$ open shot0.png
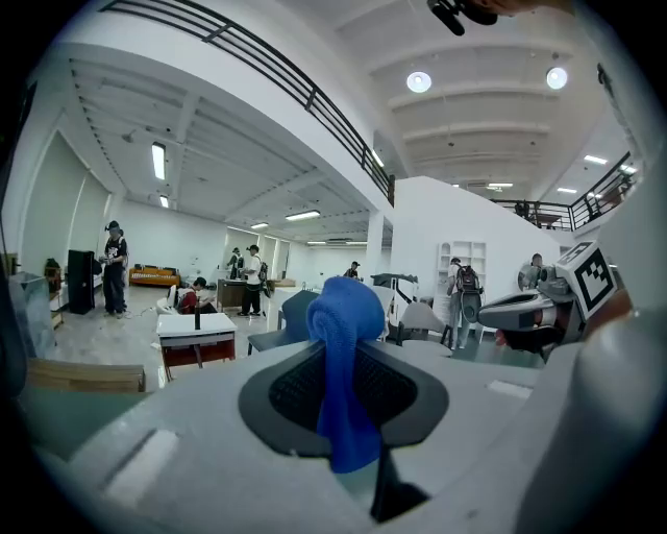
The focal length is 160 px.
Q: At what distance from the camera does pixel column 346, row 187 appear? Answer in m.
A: 2.33 meters.
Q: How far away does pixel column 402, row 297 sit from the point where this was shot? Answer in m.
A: 2.38 meters.
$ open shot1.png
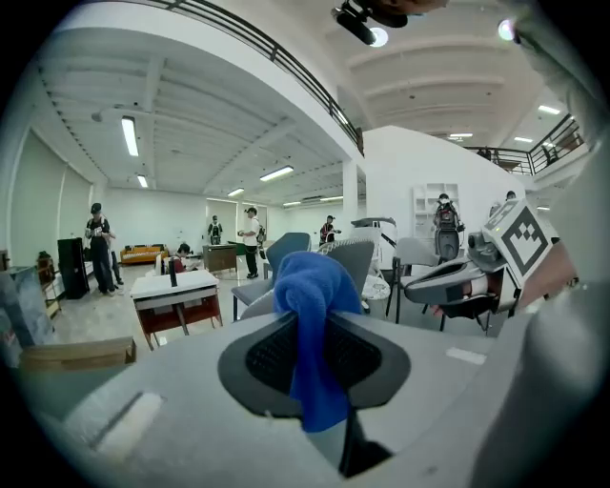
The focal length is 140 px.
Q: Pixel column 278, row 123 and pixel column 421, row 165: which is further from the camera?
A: Pixel column 421, row 165.
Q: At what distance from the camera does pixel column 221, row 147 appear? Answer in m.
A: 2.40 meters.
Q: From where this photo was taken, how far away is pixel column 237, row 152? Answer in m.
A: 2.69 meters.
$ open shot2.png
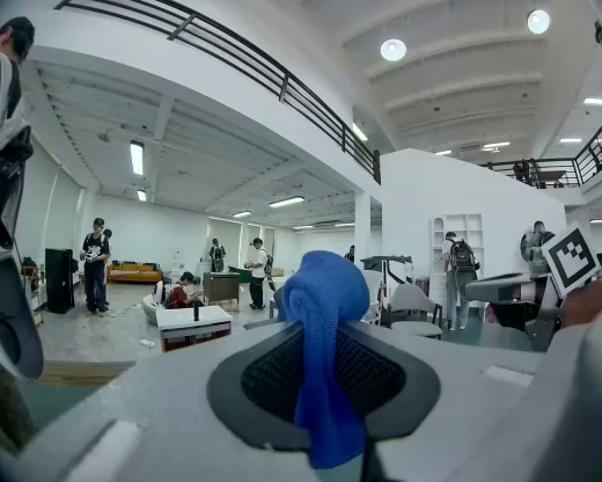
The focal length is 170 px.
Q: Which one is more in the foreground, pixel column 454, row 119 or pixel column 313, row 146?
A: Pixel column 313, row 146.
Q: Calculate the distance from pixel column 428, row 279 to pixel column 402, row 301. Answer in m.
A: 1.77 meters.
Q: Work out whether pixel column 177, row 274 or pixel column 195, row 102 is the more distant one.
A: Pixel column 177, row 274.
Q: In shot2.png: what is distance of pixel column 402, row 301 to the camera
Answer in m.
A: 1.60 meters.
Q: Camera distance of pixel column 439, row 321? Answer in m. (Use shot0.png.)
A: 1.41 meters.
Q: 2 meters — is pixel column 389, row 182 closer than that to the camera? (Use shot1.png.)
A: No.
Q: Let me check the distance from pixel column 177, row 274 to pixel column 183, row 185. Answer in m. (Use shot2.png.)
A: 3.01 meters.
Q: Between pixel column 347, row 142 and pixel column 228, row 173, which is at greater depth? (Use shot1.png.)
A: Pixel column 228, row 173.
